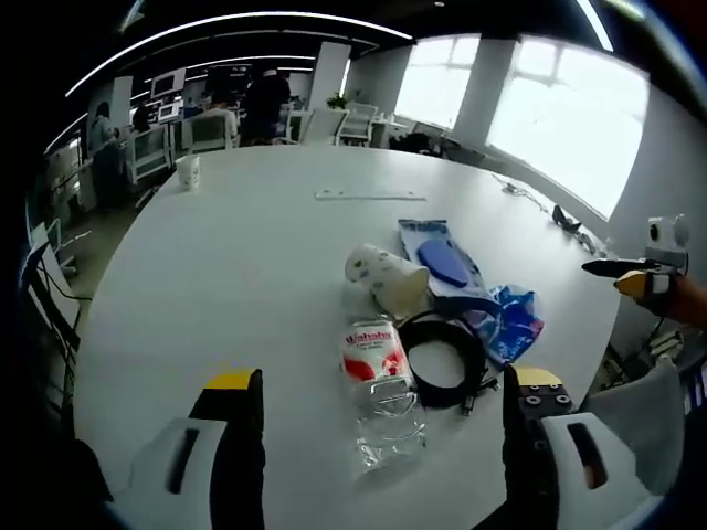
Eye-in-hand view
Would you say the spot at pixel (336,156) sits under 0.5 m away from the camera? no
Depth of the white paper cup seen at (188,171) from the viewer, in metres? 0.395
If you measured straight from the white paper cup seen at (188,171) to the flat white strip seen at (370,195) with a ruler, what would you get, in metres? 0.471
Camera-to-white round table seen at (243,254) range, in metres? 0.300
I need the actual distance from the white round table seen at (243,254) to the tipped paper cup seen at (384,278), not the on-screen one. [metres] 0.210
Along the viewing direction, how far away is the blue bag seen at (510,320), in metres? 0.284
